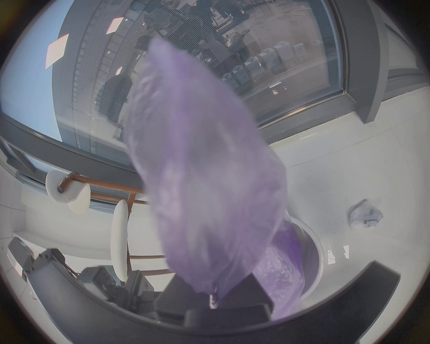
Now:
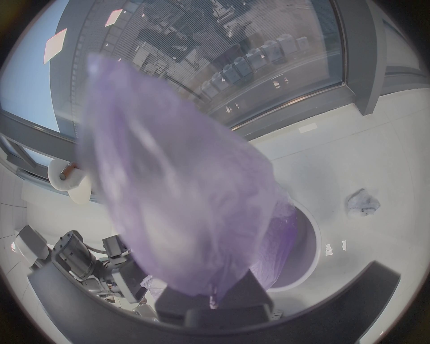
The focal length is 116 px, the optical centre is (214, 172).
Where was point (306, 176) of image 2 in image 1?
[308, 189]
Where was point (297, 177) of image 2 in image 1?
[299, 189]
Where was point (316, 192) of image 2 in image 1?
[318, 204]
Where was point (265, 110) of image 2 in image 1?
[265, 121]
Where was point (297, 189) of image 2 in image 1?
[299, 202]
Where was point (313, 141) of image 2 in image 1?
[315, 152]
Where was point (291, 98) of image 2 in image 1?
[292, 108]
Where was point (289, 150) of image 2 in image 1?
[290, 162]
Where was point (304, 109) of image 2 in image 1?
[305, 119]
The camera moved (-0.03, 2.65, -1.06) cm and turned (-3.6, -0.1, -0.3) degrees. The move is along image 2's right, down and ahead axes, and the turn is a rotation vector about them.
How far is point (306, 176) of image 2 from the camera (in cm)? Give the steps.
In image 1: (308, 189)
Lens distortion: too large to triangulate
Depth by eye ≈ 37.2 cm
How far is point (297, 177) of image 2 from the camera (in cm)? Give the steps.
In image 1: (299, 189)
Lens distortion: too large to triangulate
Depth by eye ≈ 39.4 cm
